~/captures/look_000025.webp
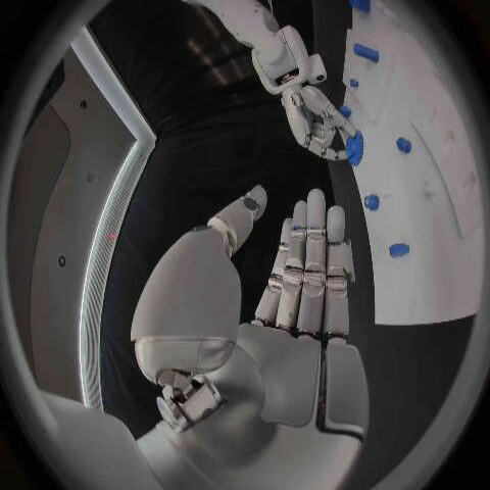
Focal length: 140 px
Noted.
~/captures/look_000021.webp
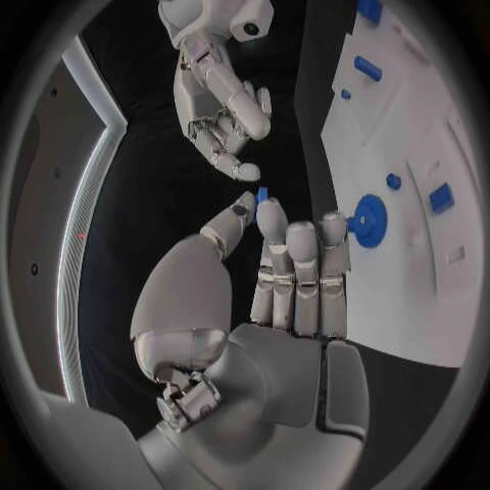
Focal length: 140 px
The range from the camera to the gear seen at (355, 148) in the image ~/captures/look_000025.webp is 200 mm.
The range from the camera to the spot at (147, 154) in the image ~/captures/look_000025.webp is 1221 mm.
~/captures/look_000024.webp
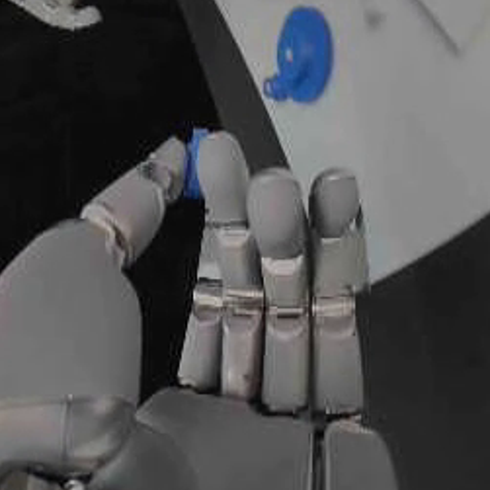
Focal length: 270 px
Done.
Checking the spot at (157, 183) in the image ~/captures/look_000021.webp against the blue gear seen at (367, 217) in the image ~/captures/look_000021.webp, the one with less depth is the blue gear seen at (367, 217) in the image ~/captures/look_000021.webp.
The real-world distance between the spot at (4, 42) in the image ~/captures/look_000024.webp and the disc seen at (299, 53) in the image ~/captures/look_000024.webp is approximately 1133 mm.
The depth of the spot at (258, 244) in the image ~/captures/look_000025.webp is 634 mm.
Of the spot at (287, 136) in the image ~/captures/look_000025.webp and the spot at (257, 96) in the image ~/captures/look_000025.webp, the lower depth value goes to the spot at (287, 136) in the image ~/captures/look_000025.webp.
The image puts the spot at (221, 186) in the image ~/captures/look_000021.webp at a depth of 705 mm.
